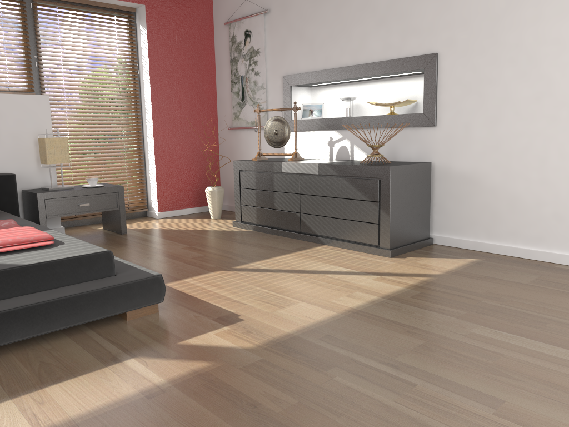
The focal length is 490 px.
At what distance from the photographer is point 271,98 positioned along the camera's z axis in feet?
15.7

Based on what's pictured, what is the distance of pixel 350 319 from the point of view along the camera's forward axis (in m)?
2.21

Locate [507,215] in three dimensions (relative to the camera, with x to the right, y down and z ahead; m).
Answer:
(1.47, 0.01, 3.25)

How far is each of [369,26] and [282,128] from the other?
42.3 inches

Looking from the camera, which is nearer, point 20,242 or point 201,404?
point 201,404

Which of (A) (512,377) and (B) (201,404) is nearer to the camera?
(B) (201,404)

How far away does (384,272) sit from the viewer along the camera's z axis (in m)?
2.95

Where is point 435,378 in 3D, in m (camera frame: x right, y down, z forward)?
(0.51, 0.56, 1.66)

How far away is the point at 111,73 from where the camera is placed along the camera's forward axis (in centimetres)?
487

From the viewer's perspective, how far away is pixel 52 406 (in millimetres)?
1539

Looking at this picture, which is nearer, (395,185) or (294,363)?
(294,363)

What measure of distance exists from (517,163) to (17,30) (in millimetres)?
4131

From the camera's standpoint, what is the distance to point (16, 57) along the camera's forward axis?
4.23 m

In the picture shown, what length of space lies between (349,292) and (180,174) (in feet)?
10.3

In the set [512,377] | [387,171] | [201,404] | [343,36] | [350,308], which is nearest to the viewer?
[201,404]

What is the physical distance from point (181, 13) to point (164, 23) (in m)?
0.25

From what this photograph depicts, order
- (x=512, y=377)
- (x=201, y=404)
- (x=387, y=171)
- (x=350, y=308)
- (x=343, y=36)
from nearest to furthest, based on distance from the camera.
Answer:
(x=201, y=404) → (x=512, y=377) → (x=350, y=308) → (x=387, y=171) → (x=343, y=36)

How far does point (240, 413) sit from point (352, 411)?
33cm

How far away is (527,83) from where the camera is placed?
3.06 m

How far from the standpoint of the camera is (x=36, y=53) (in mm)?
4368

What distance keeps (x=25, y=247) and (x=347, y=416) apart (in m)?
1.70

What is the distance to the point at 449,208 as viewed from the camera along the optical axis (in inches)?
140

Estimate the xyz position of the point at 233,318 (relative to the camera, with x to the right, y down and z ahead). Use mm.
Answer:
(-232, 480, 2247)
